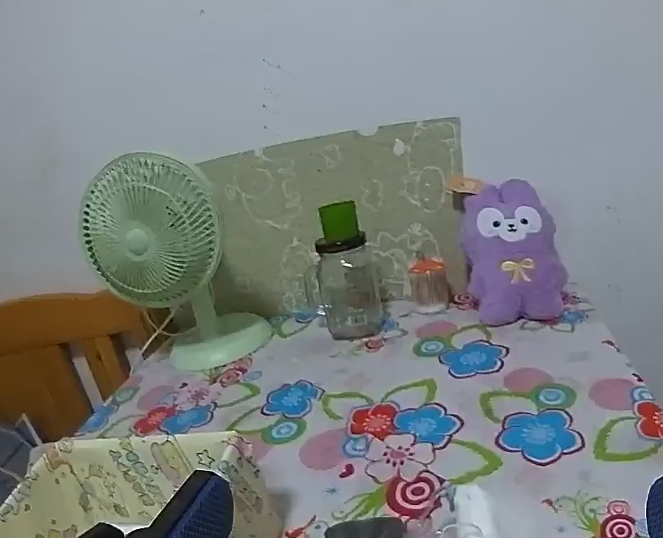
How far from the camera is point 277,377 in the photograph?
637 mm

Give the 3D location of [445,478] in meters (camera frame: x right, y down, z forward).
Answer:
(0.091, 0.174, 0.381)

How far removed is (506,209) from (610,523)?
490 millimetres

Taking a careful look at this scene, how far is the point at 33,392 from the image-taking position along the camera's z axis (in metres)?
1.03

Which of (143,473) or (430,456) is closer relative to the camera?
(143,473)

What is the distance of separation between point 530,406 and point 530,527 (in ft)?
0.54

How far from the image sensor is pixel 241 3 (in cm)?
73.8

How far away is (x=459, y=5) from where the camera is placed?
2.212ft

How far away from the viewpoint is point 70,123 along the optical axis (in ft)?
2.81

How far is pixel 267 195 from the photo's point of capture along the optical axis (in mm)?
825

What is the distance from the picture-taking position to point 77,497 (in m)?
0.37

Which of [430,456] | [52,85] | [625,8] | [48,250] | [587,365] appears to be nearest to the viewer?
[430,456]

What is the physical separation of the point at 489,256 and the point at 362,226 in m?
0.23

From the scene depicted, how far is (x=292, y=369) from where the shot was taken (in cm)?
65.1

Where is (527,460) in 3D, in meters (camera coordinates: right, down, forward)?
(0.162, 0.161, 0.374)

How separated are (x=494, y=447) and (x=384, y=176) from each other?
48.6 cm

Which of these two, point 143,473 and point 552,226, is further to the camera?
point 552,226

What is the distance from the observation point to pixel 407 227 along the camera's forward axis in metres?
0.79

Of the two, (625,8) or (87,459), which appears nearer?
(87,459)

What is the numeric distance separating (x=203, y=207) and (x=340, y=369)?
0.893 feet

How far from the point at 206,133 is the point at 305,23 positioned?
24.1 cm

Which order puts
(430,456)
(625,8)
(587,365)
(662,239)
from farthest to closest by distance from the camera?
(662,239) → (625,8) → (587,365) → (430,456)

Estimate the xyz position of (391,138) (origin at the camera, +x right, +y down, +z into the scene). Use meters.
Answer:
(0.086, -0.203, 0.758)
